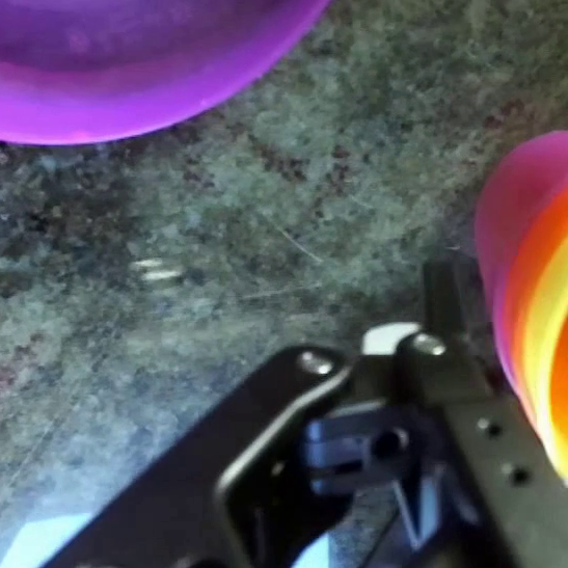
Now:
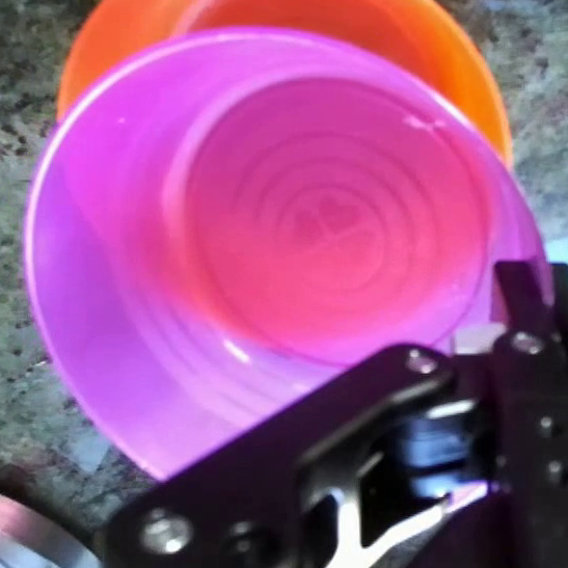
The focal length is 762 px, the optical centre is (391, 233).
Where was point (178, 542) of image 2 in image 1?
on the gripper
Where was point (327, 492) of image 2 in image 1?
on the gripper
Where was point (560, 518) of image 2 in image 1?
on the gripper
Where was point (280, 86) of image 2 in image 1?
out of view
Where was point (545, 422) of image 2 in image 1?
on the gripper
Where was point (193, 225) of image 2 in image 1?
out of view
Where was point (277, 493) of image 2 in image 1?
on the gripper
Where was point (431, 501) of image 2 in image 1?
moved
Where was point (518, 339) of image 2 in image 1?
on the gripper
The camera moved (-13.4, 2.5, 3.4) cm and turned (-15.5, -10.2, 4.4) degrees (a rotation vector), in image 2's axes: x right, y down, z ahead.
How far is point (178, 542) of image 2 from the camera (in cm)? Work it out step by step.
Match in image 1: it moves with the camera, so can't triangulate
Depth by eye ≈ 8.3 cm
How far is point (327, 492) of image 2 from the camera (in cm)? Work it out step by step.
Match in image 1: it moves with the camera, so can't triangulate
Depth by eye ≈ 9.8 cm
